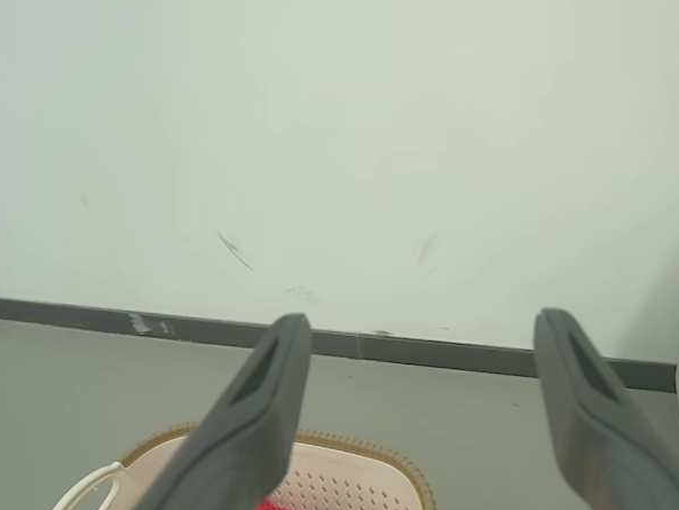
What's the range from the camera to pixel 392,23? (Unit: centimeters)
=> 51.9 centimeters
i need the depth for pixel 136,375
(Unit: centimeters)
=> 82.0 centimeters
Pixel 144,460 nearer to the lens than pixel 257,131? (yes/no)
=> yes
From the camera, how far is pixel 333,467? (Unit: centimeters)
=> 49.2 centimeters
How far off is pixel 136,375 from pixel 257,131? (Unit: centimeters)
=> 41.0 centimeters
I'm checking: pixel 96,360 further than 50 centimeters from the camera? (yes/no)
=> yes
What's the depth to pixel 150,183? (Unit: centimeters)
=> 71.7 centimeters
